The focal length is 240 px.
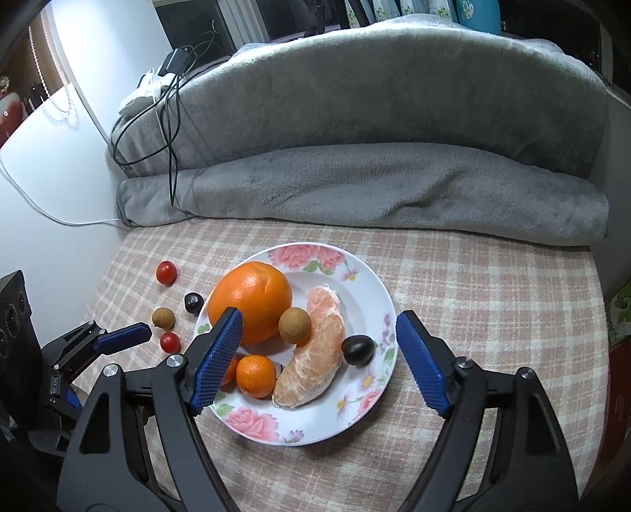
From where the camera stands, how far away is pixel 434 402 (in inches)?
2.58

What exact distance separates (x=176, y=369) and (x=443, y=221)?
25.1 centimetres

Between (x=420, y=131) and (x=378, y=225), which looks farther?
(x=378, y=225)

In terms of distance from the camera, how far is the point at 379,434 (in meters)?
0.139

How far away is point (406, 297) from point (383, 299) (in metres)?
0.042

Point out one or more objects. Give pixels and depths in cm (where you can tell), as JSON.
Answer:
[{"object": "brown longan", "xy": [295, 325], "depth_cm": 17.0}, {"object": "white wall", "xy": [59, 166]}, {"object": "floral plate", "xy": [375, 288], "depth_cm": 18.7}, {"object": "rolled grey blanket", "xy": [375, 185], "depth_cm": 24.4}, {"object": "dark grape", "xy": [358, 351], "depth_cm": 15.5}]

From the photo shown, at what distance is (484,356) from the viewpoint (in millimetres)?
152

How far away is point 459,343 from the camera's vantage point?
166 millimetres

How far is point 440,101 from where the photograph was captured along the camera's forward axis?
0.177 metres

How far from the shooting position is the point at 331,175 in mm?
259

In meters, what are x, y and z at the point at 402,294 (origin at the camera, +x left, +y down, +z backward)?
(-0.078, 0.042, -0.210)

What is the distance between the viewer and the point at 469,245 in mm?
217

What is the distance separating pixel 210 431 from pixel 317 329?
15.1cm

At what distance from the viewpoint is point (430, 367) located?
74mm

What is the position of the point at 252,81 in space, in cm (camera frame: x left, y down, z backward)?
(7.1, -18.3, -21.5)

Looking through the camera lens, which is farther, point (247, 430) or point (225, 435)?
point (225, 435)

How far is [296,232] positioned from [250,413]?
20.4 centimetres
